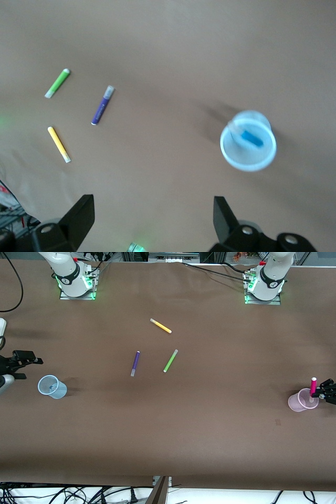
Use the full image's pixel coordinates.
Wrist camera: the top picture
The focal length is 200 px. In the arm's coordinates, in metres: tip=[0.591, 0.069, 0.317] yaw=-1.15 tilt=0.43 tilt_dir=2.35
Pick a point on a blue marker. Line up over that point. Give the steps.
Blue marker: at (252, 138)
Where the gripper would land: (220, 118)
Offset right in the image ~ 0.069 m
Offset up in the image ~ -0.021 m
Image right, in the arm's axes = (cos(yaw), sin(yaw)) = (cos(-1.15), sin(-1.15)) = (0.408, -0.913)
Image up, in the arm's axes = (-sin(yaw), cos(yaw)) = (0.913, 0.408)
Move = offset right * image right + offset up * image up = 0.069 * (0.408, -0.913) + (-0.021) * (0.913, 0.408) = (0.009, -0.072) m
New position = tip + move = (0.591, 0.069) + (0.009, -0.072) = (0.600, -0.003) m
Length of the move = sqrt(0.009**2 + (-0.072)**2) = 0.073 m
Lined up to begin with (within 0.02 m)? 0.073 >= 0.02, so no
